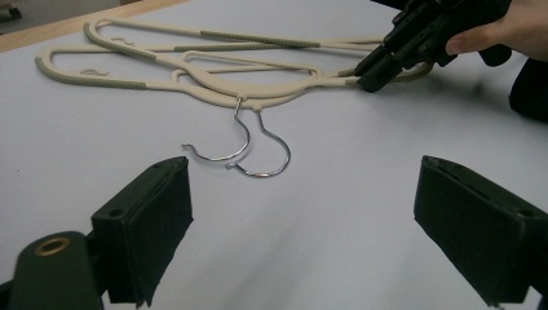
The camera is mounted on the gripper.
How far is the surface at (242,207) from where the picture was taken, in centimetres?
19.1 cm
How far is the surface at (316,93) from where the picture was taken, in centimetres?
28.8 cm
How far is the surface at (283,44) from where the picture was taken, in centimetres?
34.7 cm
